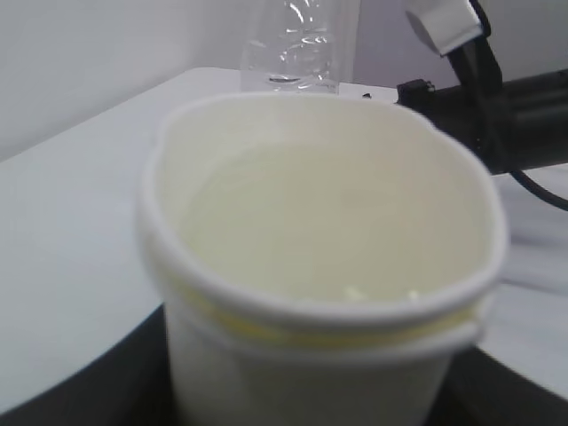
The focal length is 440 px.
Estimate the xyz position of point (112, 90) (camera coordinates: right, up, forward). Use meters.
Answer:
(-0.193, 0.122, 0.495)

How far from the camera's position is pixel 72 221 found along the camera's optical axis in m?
0.303

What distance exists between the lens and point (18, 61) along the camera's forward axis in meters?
0.382

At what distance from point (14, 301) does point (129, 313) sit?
64 mm

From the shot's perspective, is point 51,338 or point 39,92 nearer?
point 51,338

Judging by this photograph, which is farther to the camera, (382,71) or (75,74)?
(382,71)

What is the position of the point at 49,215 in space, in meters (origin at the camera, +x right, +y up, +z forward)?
(-0.165, -0.012, 0.309)

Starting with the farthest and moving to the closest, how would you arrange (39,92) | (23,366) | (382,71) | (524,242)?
1. (382,71)
2. (39,92)
3. (524,242)
4. (23,366)

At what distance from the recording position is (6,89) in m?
0.377

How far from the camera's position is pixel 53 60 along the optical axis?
416 millimetres

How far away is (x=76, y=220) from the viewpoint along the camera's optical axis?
304 millimetres

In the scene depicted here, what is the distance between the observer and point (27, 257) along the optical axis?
26.9 cm

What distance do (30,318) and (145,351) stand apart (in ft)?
0.619

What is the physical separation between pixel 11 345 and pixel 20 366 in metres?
0.016

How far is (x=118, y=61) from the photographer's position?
496 mm

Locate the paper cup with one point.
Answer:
[319,266]

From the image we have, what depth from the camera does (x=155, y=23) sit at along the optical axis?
53.9cm

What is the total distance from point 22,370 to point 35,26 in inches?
12.43
